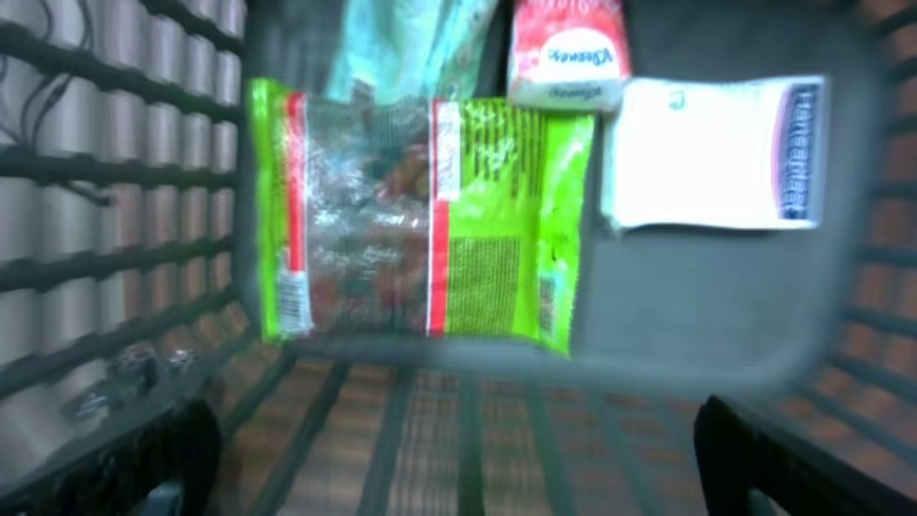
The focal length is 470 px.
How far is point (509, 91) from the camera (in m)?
0.234
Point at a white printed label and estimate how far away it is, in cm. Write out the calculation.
Location: (447, 108)
Opposite edges: (447, 102), (449, 201)
Size in the image = √((449 − 447)² + (201 − 102)²) = 99 px
Real size ≈ 5.0 cm
Distance = focal length × real size ÷ size in the image = 470 × 5.0 ÷ 99 = 23.7 cm
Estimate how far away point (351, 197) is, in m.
0.244
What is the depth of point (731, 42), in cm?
25.9
